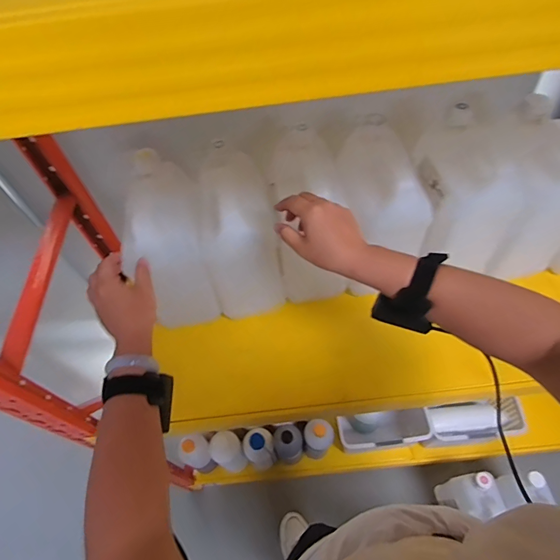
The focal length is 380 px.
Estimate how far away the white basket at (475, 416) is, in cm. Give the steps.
Opposite edges: (429, 426), (523, 415)
True size: about 26.4 cm
Apparent size = sqrt((523 - 429)^2 + (426 - 415)^2) = 95 px
Distance from the camera = focal length * true size / apparent size = 380 * 26.4 / 95 = 105.6 cm
